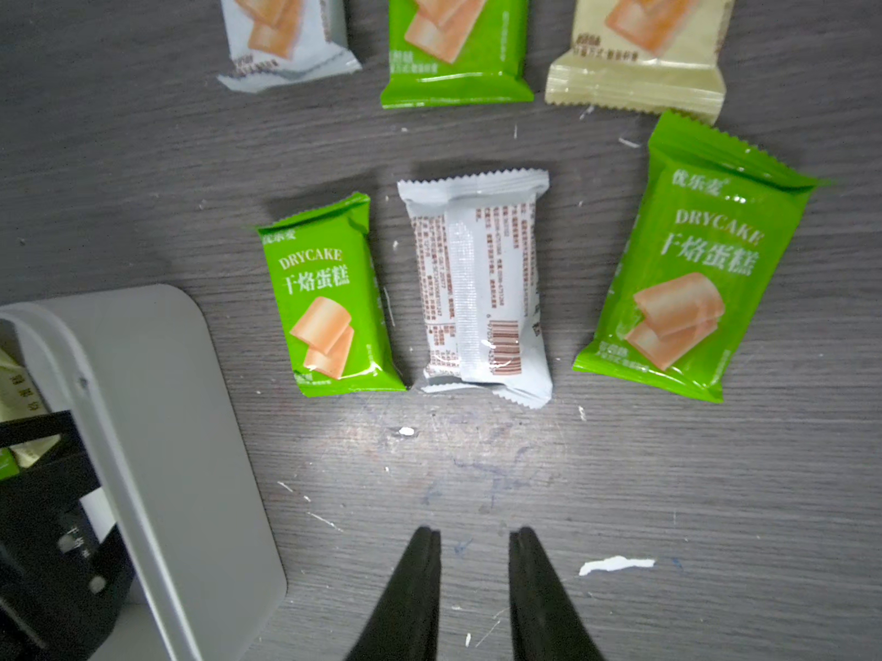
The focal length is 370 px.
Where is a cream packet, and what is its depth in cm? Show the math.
Location: (638, 60)
Edge pixels: (571, 42), (716, 61)
Apparent span = sqrt((716 - 571)**2 + (61 - 42)**2) = 146 px
Actual span ~ 4.3 cm
Depth = focal length * actual span / apparent span = 370 * 4.3 / 146 = 10.9 cm
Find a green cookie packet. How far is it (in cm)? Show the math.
Location: (458, 42)
Edge pixels: (390, 53), (525, 53)
Apparent span = 525 - 390 = 135 px
Actual span ~ 4.5 cm
Depth = focal length * actual span / apparent span = 370 * 4.5 / 135 = 12.3 cm
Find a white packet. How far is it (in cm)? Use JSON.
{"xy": [473, 214], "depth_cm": 13.2}
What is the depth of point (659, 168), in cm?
12.1
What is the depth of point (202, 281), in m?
0.181
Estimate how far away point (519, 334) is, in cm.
13.7
